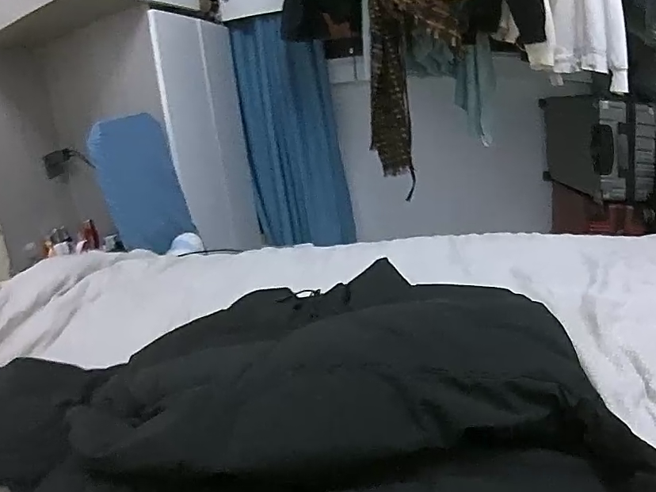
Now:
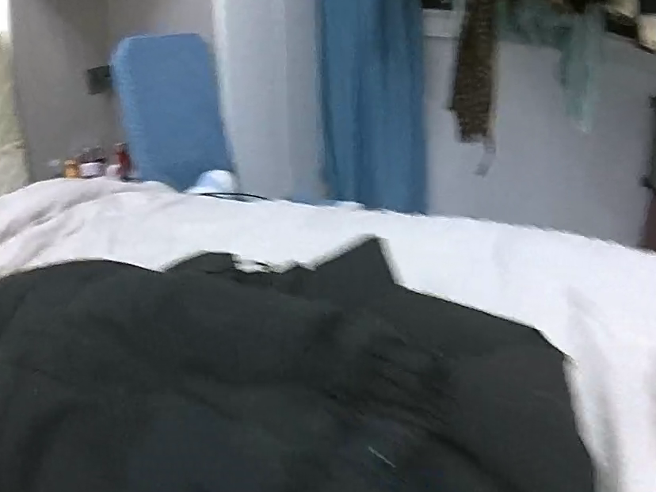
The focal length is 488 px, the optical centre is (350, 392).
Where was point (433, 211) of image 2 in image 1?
[363, 242]
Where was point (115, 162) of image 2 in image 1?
[81, 239]
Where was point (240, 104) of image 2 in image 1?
[188, 172]
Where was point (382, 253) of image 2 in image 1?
[392, 266]
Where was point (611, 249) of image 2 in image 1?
[536, 237]
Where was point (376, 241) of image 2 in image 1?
[384, 258]
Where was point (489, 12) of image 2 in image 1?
[396, 59]
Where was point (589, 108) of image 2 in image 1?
[488, 124]
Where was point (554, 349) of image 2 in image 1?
[522, 296]
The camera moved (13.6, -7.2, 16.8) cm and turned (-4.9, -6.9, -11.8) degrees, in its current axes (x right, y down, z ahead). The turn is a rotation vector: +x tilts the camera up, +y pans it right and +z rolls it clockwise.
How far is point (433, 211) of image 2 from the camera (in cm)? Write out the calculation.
Same point in image 1: (363, 242)
Lens distortion: too large to triangulate
Estimated depth ~ 208.8 cm
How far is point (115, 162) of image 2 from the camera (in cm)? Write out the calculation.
Same point in image 1: (81, 239)
Lens distortion: too large to triangulate
Estimated depth ~ 125.9 cm
